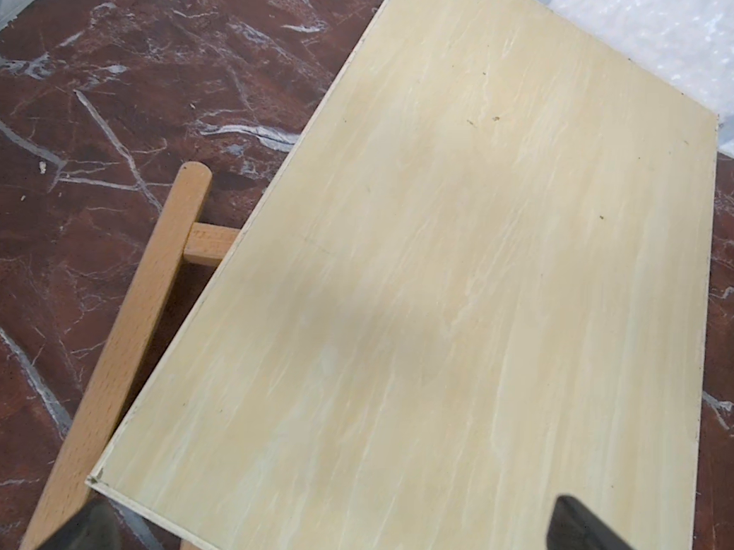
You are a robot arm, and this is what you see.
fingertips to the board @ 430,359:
0.18 m
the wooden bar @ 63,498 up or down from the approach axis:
down
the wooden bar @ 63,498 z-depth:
0.21 m
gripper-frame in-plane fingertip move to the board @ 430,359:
right 0.06 m, down 0.08 m
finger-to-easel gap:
0.19 m
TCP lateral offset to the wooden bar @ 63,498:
left 0.12 m
